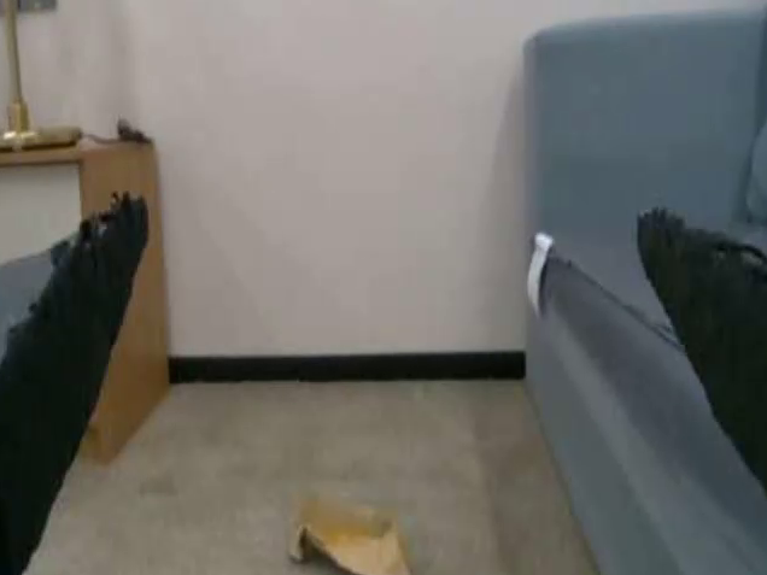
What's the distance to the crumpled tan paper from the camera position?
approx. 80.1 centimeters
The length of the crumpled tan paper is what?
approx. 16.2 centimeters
